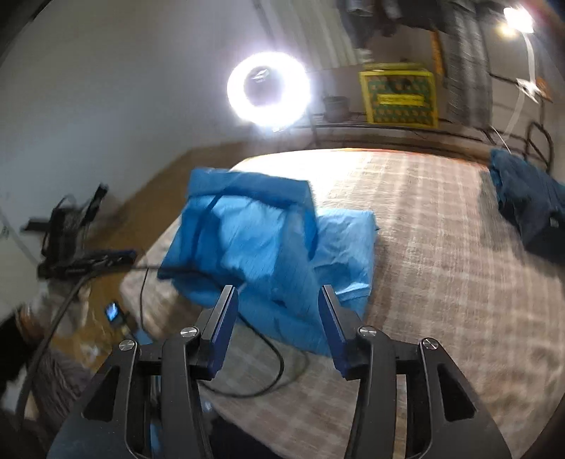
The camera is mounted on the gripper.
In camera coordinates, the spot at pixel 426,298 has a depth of 0.22 metres.
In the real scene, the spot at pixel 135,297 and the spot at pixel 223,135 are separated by 2.17 metres, point to point.
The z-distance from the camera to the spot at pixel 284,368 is 0.22 metres.
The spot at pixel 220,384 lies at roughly 0.22 metres from the camera.
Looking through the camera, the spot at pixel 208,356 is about 0.07 metres away.
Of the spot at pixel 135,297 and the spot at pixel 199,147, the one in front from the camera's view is the spot at pixel 135,297.
